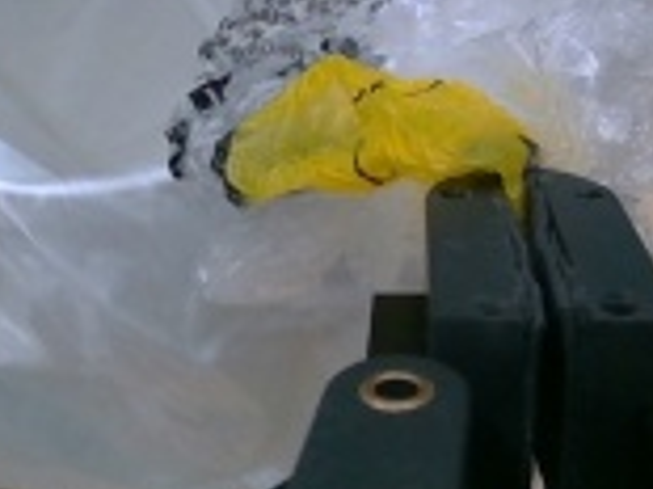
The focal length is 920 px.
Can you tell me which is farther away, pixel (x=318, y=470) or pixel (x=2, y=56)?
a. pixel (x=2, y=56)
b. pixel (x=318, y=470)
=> a.
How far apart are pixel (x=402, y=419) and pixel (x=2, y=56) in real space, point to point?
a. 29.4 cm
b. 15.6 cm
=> a.
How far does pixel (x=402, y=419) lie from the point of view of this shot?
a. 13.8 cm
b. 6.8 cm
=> b.
